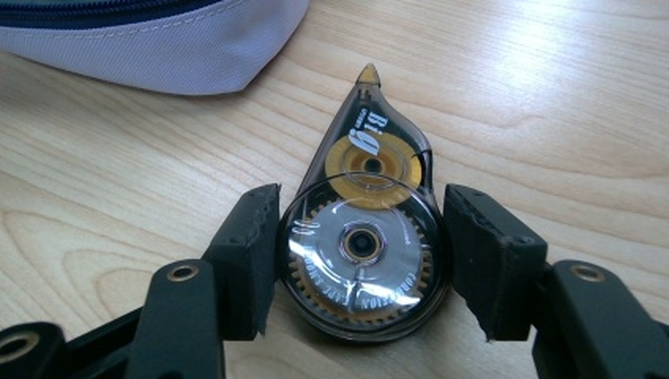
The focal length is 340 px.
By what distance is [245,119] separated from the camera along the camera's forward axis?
0.138m

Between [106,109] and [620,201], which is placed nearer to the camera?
[620,201]

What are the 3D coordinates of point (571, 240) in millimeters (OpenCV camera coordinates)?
(77, 17, 110)

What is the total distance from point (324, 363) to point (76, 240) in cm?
9.0

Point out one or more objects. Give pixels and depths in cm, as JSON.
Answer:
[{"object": "tabletop", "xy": [553, 101], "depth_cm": 14.1}, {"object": "pencil case", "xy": [150, 37], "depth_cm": 11.0}, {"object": "correction tape dispenser", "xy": [363, 237], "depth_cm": 8.6}]

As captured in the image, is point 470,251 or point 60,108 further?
point 60,108

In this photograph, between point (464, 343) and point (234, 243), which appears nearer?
point (234, 243)

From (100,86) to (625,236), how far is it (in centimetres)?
20.9

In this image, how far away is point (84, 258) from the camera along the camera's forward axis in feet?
0.358

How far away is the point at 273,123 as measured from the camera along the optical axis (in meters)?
0.137

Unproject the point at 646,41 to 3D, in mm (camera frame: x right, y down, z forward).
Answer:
(145, -68, 158)

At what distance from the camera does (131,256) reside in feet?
0.359

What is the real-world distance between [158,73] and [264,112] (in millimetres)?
40

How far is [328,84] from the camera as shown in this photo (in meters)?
0.147

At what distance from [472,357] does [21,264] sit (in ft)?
0.461

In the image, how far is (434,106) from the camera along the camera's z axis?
0.459 ft

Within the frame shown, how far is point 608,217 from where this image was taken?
0.375 feet

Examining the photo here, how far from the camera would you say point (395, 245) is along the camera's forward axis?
0.278 feet
